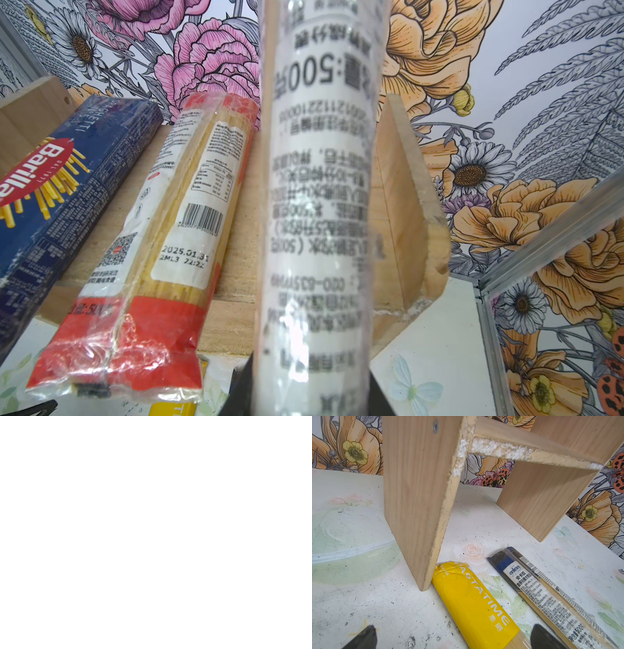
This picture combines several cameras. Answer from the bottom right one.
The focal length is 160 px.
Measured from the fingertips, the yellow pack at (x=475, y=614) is fourteen centimetres away.
